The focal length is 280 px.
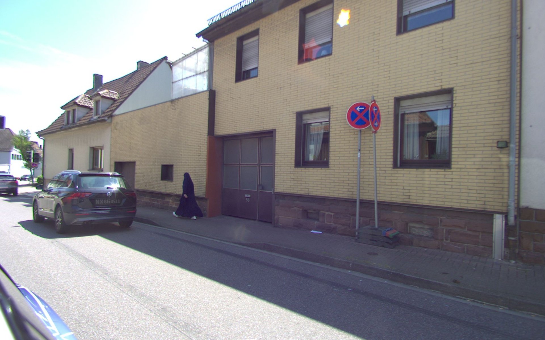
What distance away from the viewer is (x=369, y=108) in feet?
20.1

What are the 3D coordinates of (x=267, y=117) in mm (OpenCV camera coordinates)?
(-31, -1475, 8282)

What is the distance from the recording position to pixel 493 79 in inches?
190

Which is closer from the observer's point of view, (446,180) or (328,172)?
(446,180)

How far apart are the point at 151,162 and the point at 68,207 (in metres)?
5.29

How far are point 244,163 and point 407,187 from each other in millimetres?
5267

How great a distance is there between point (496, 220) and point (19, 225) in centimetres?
1194

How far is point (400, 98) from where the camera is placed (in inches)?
233

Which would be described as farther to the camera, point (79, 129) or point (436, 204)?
point (79, 129)

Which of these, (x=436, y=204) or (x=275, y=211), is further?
(x=275, y=211)

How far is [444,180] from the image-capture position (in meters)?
5.25

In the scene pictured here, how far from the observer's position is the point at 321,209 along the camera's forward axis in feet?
23.0

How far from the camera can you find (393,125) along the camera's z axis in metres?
5.93

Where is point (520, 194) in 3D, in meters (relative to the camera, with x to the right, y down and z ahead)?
(3.98, 0.40, 4.46)

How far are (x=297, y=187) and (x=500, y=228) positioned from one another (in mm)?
4176

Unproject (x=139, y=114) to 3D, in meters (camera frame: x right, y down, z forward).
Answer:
(-6.01, -2.46, 13.19)

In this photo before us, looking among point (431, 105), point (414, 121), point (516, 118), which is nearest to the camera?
point (516, 118)

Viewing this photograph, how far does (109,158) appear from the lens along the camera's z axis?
602 inches

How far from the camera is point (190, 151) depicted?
34.2 feet

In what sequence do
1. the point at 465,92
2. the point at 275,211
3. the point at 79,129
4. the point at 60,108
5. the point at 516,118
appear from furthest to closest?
the point at 60,108 > the point at 79,129 > the point at 275,211 > the point at 465,92 > the point at 516,118

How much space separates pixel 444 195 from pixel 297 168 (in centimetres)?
336

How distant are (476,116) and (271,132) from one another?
5.01m

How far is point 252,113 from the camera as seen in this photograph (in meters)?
8.69
